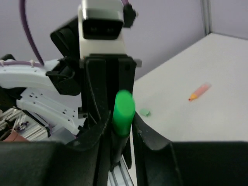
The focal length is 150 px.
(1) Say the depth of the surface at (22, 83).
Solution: 36 centimeters
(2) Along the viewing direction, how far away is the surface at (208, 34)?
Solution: 84 centimeters
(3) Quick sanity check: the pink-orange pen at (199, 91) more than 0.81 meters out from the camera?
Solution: no
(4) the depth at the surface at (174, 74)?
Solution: 69 centimeters
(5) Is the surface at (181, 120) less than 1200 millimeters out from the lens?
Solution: yes
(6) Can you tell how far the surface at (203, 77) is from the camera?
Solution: 60 centimeters
